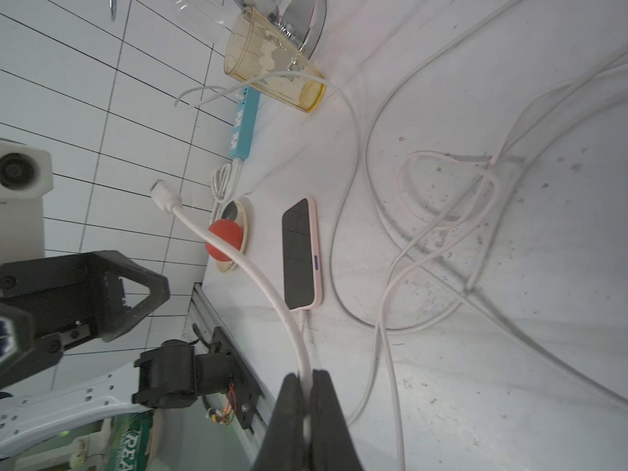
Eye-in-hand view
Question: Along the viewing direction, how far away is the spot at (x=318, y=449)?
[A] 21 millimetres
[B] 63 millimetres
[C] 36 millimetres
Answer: B

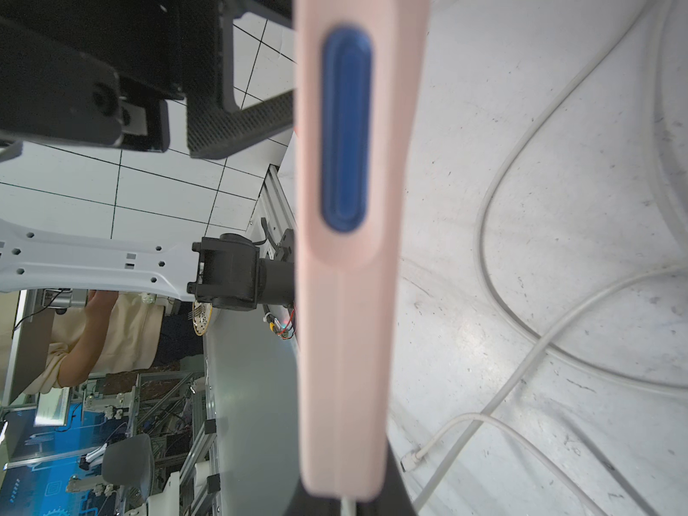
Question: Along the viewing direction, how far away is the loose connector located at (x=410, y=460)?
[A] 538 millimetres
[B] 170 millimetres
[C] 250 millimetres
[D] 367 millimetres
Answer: C

